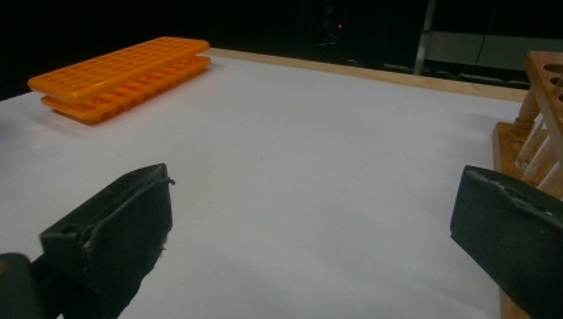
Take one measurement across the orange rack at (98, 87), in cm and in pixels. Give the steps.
Real size ≈ 23.6 cm
Edges: (48, 105), (202, 56)
Apparent size = √((202 − 48)² + (105 − 56)²) = 162 px
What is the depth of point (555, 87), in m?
0.189
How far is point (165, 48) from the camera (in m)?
0.483
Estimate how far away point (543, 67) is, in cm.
22.0
